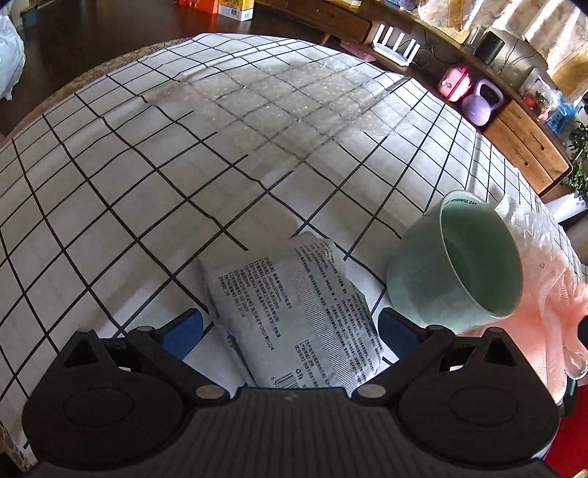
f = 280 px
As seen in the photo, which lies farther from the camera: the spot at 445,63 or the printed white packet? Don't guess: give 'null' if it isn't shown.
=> The spot at 445,63 is the more distant one.
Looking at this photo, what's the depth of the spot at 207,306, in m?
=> The camera is 0.155 m from the spot at 207,306.
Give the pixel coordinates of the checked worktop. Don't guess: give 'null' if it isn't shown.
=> 110,184
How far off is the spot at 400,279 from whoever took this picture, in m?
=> Around 0.164 m.
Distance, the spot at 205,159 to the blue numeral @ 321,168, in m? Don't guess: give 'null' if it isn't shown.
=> null
